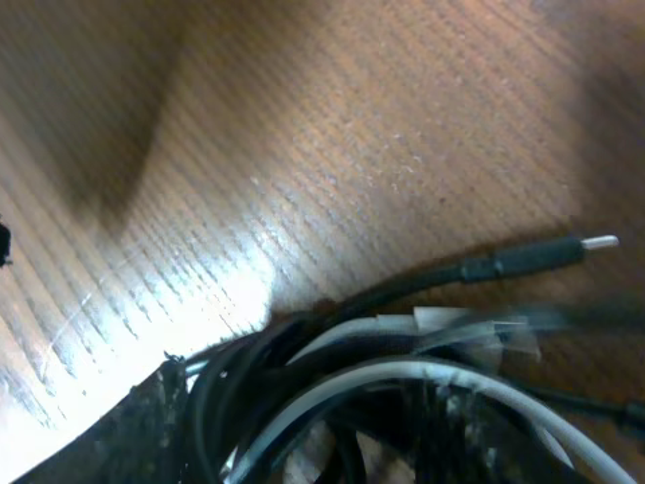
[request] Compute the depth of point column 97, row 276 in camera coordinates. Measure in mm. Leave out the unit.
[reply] 128
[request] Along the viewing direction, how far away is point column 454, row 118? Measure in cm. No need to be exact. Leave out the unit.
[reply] 12
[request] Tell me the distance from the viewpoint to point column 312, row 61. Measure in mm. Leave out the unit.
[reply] 122
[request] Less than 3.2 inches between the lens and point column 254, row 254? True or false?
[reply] False.
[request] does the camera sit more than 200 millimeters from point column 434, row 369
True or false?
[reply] False.
